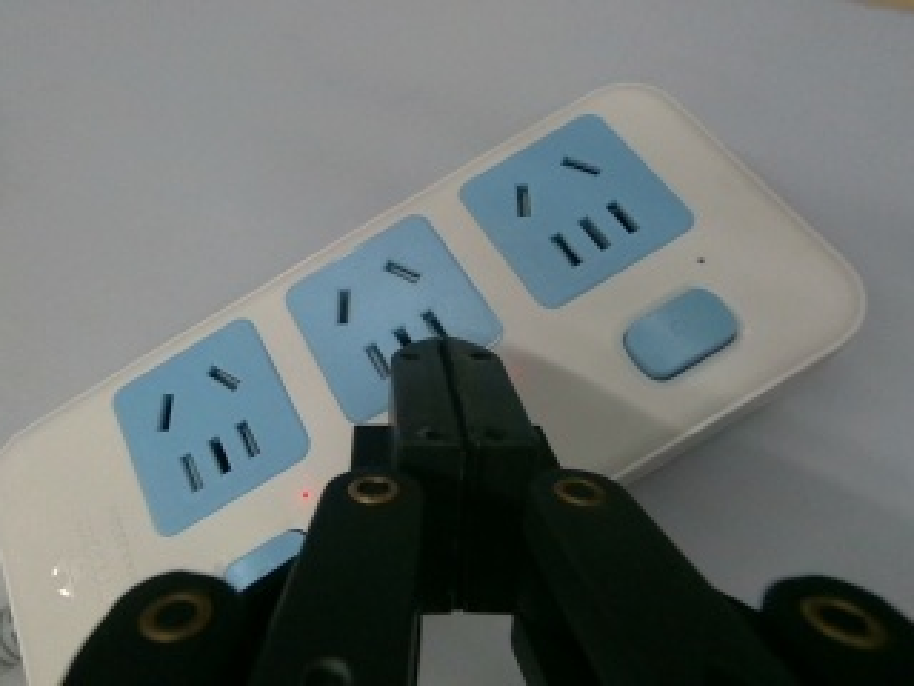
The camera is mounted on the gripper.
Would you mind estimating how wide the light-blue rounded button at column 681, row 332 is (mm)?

about 12 millimetres

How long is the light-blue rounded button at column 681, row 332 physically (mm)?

about 19 millimetres

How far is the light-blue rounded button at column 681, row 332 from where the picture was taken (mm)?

about 108 millimetres

